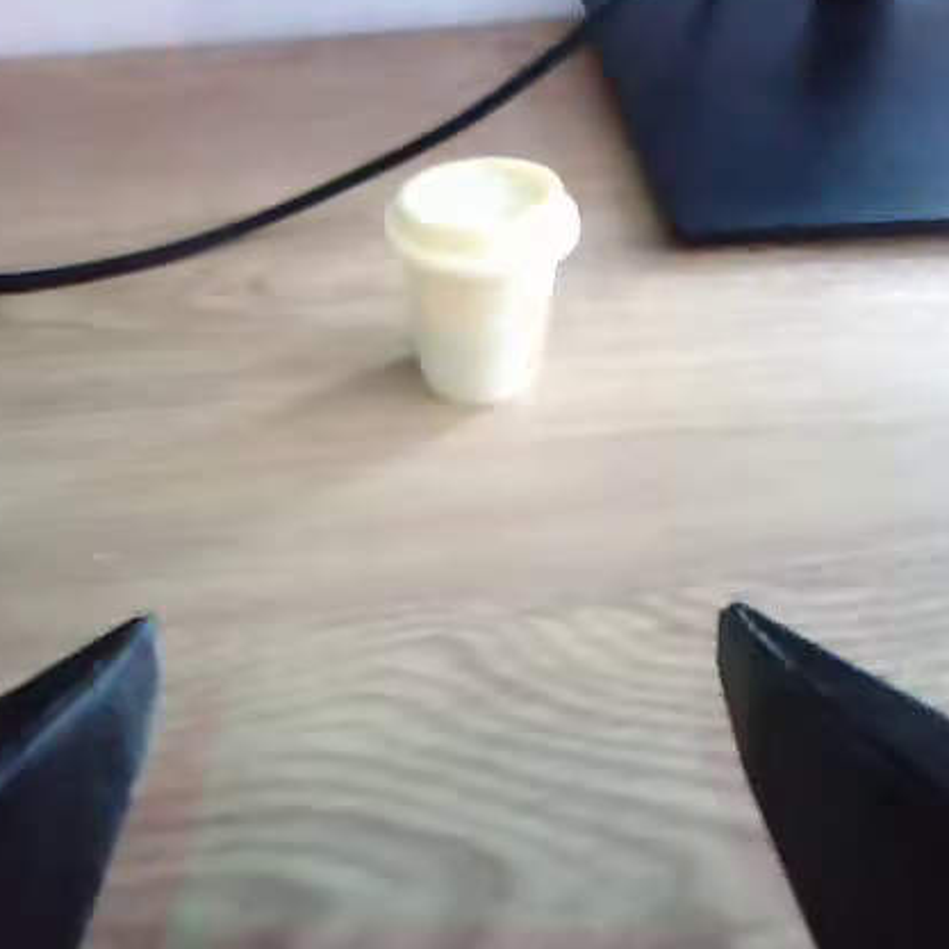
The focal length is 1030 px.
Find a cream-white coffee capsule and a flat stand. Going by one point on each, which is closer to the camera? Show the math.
Cream-white coffee capsule: pixel (483, 278), depth ≈ 18.6 cm
Flat stand: pixel (886, 87), depth ≈ 30.1 cm
Comparison: 18.6 < 30.1
Answer: cream-white coffee capsule
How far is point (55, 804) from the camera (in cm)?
10.4
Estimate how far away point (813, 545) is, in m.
0.18
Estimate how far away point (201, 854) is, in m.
0.14
